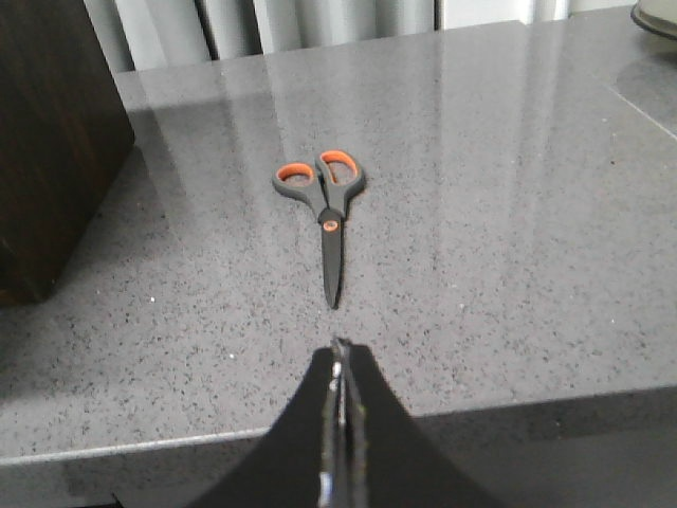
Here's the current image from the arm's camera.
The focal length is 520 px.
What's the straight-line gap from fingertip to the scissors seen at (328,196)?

approx 30.6 cm

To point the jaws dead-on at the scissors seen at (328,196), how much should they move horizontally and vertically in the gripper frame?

left: 0.7 cm, then down: 4.0 cm

